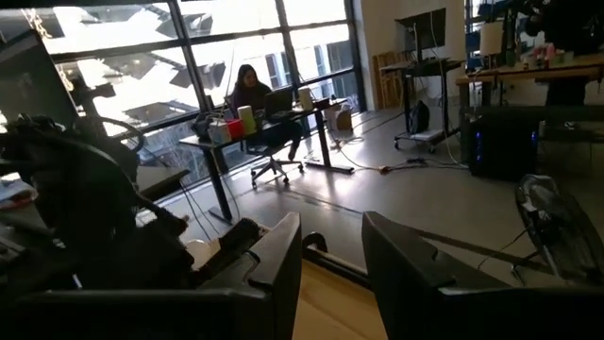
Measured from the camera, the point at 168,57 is 348 centimetres away.
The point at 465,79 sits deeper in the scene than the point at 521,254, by 99 centimetres.
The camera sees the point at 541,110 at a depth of 234 centimetres.
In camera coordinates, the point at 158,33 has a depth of 337 centimetres.
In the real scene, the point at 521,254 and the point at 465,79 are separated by 164 centimetres, point to point.
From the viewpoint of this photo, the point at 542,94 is 295 centimetres away.
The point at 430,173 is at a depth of 297 centimetres.
